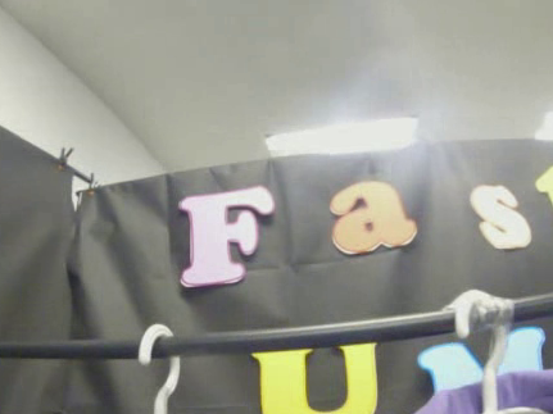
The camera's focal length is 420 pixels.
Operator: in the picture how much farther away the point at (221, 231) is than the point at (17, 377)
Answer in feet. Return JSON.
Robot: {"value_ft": 1.3}
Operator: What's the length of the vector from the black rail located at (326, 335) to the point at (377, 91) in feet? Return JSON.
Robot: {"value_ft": 8.7}
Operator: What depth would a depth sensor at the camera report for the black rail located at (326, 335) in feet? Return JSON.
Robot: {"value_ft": 0.9}
